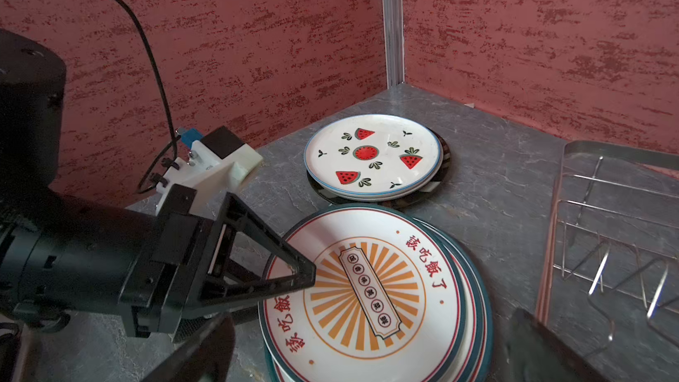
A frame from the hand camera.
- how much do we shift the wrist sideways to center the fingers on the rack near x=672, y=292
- Right 29.2 cm.
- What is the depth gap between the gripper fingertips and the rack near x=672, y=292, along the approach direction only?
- 12.1 cm.
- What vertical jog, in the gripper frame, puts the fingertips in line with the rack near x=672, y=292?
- Down 12.8 cm.
